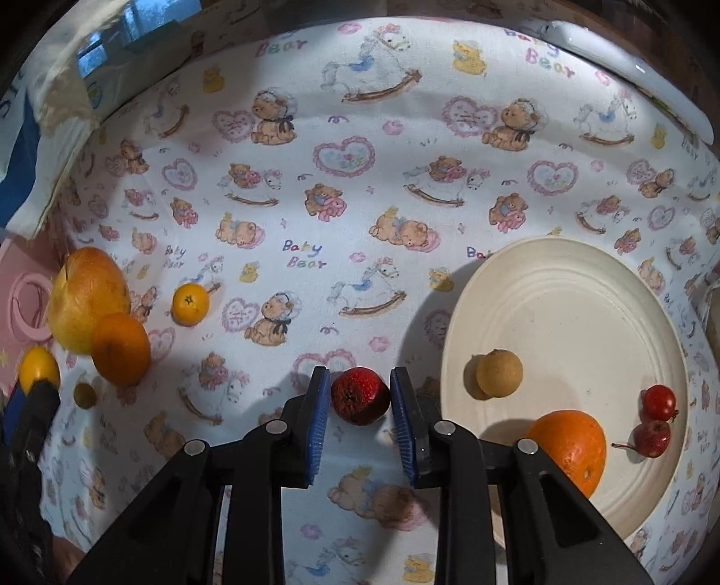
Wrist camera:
**Question:** Where along the depth axis is the spot at pixel column 343, row 385, counting from the camera? A rough figure will do.
**Answer:** Approximately 4 inches.

**Question:** Where along the depth axis is the white plate seen at column 584, row 278, counting from the camera? A rough figure will do.
**Answer:** Approximately 6 inches.

**Question:** Where along the depth axis is the small dark red fruit seen at column 360, row 398, counting from the camera? A rough figure will do.
**Answer:** Approximately 4 inches.

**Question:** Where along the depth axis is the small yellow citrus seen at column 190, row 303, counting from the camera? A rough figure will do.
**Answer:** Approximately 6 inches.

